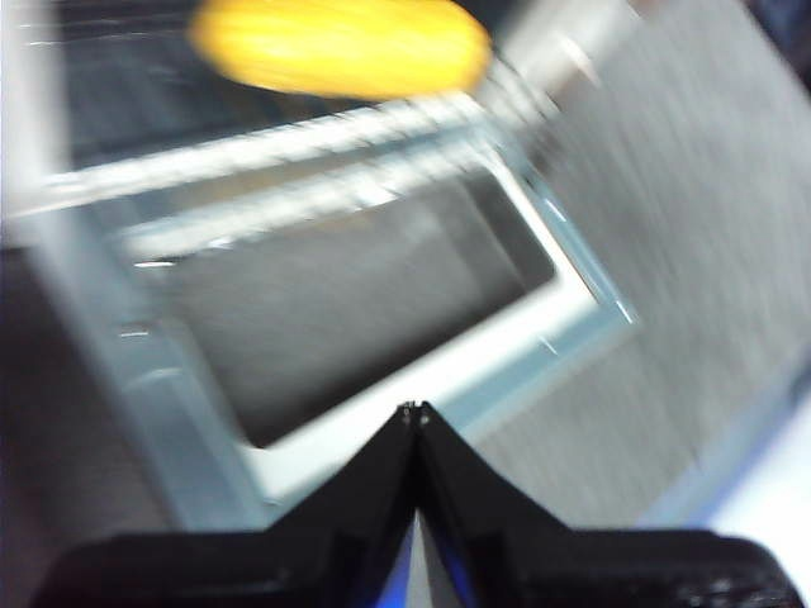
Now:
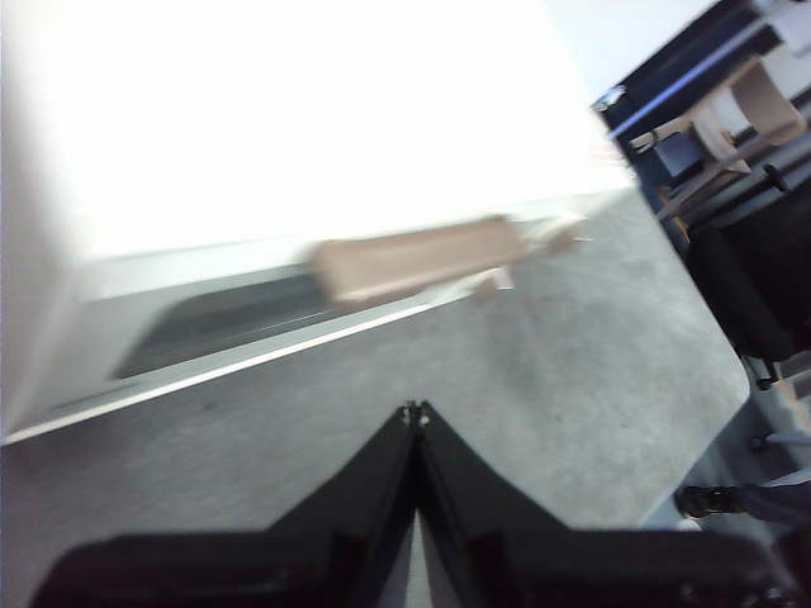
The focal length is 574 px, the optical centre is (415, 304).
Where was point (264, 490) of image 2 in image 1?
[323, 322]
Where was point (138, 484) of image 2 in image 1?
[181, 308]
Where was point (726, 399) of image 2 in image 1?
out of view
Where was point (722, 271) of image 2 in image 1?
out of view
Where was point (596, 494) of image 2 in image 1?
[719, 348]
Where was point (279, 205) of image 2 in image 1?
out of view
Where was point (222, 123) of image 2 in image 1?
out of view
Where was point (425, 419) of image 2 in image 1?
on the gripper
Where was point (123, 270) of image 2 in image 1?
out of view
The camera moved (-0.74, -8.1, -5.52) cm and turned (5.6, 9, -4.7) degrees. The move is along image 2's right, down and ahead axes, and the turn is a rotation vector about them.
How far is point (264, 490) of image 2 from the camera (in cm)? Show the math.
Same point in image 1: (323, 322)
Lens distortion: small
Corrected for the turn = (323, 322) rotated by (-5.6, -9, 4.7) degrees = (223, 369)
Disparity in y = 369 - 490 = -121 px
Pixels from centre = 369 - 304 = 65 px
Depth = (focal length · move down - pixels from centre · move ahead) / disparity = (574 · (-8.1) - 65 · (-5.52)) / (-121) = (-4649.4 - (-358.8)) / (-121) = -4290.6 / (-121) = 35.5 cm
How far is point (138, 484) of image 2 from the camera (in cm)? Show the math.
Same point in image 1: (181, 308)
Lens distortion: small
Corrected for the turn = (181, 308) rotated by (-5.6, -9, 4.7) degrees = (65, 342)
Disparity in y = 342 - 484 = -142 px
Pixels from centre = 342 - 304 = 38 px
Depth = (focal length · move down - pixels from centre · move ahead) / disparity = (574 · (-8.1) - 38 · (-5.52)) / (-142) = (-4649.4 - (-209.76)) / (-142) = -4439.64 / (-142) = 31.3 cm
